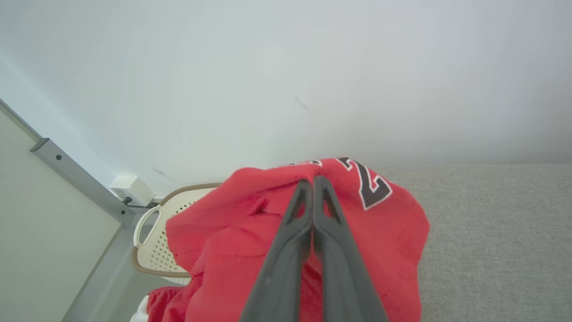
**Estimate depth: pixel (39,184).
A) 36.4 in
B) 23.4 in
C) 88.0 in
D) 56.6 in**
B) 23.4 in

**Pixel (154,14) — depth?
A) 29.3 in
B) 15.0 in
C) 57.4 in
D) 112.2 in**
B) 15.0 in

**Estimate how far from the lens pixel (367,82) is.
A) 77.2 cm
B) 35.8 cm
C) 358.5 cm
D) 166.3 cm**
B) 35.8 cm

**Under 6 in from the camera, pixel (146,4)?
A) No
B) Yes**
A) No

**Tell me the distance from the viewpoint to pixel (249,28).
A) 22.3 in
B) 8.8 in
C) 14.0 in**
C) 14.0 in

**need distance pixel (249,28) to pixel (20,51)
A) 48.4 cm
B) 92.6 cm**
A) 48.4 cm

